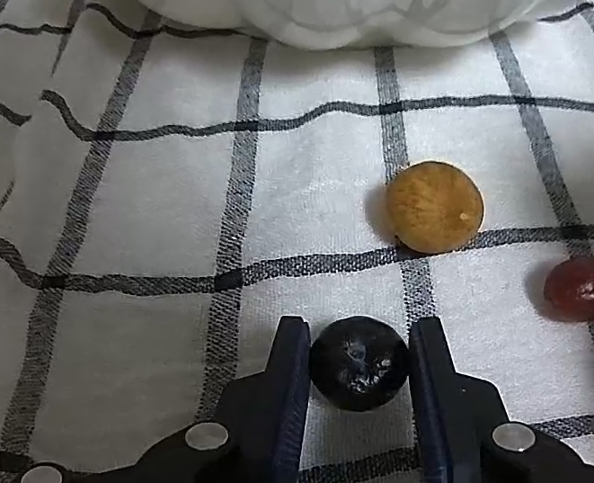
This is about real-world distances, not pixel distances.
the point at column 544, row 287 ↔ the point at column 571, row 223 distance: 34 mm
true distance the point at column 18, row 82 to the point at column 342, row 235: 153 mm
the point at column 18, row 82 observed depth: 205 mm
lens-to-point at column 544, row 287 distance: 141 mm
farther item, the point at column 571, row 223 vs the point at column 161, row 59: the point at column 161, row 59
est. distance the point at column 161, row 59 to the point at column 254, row 292: 112 mm
camera-to-point at column 342, row 235 distance: 160 mm
